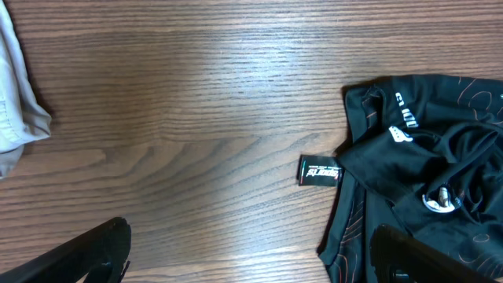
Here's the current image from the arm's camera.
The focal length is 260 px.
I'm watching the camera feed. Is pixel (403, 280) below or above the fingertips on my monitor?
Below
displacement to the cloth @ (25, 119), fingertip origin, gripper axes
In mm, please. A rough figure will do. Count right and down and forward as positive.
[-154, -11, +90]
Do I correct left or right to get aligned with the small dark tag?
right
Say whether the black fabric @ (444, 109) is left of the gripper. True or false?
False
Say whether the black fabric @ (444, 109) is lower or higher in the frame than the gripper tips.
Higher
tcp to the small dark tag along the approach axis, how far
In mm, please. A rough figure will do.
137
